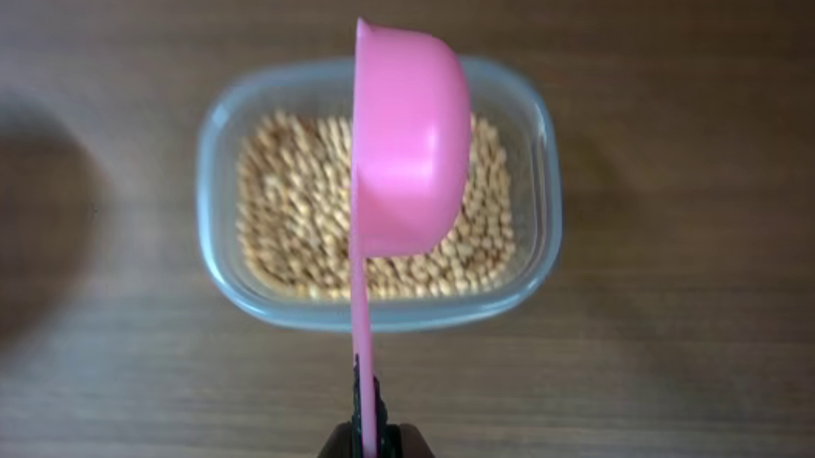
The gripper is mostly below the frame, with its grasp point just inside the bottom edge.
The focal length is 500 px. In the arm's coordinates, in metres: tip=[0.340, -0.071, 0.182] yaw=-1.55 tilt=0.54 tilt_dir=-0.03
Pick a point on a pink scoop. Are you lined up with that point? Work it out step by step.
Pink scoop: at (411, 128)
Where the gripper would land: (369, 362)
Offset right in the picture ~ 0.007 m
Offset up in the picture ~ 0.067 m
Picture right, in the arm's axes = (cos(yaw), sin(yaw)) = (cos(-1.55), sin(-1.55)) = (0.021, -1.000)
Picture up, in the arm's axes = (-sin(yaw), cos(yaw)) = (1.000, 0.021)
Move = offset right * picture right + offset up * picture up = 0.007 * (0.021, -1.000) + 0.067 * (1.000, 0.021) = (0.067, -0.006) m
Goal = tip + move = (0.340, -0.071) + (0.067, -0.006) = (0.407, -0.077) m
Length of the move = sqrt(0.067**2 + (-0.006)**2) = 0.067 m
Lined up (within 0.02 m)? 0.067 >= 0.02, so no
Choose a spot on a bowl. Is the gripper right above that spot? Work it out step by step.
Bowl: at (306, 88)
Where the gripper would land: (369, 362)
Offset right in the picture ~ -0.031 m
Offset up in the picture ~ 0.132 m
Picture right, in the arm's axes = (cos(yaw), sin(yaw)) = (cos(-1.55), sin(-1.55)) = (0.021, -1.000)
Picture up, in the arm's axes = (-sin(yaw), cos(yaw)) = (1.000, 0.021)
Move = offset right * picture right + offset up * picture up = -0.031 * (0.021, -1.000) + 0.132 * (1.000, 0.021) = (0.131, 0.034) m
Goal = tip + move = (0.340, -0.071) + (0.131, 0.034) = (0.471, -0.037) m
Length of the move = sqrt(0.131**2 + 0.034**2) = 0.135 m
Lined up (within 0.02 m)? 0.135 >= 0.02, so no
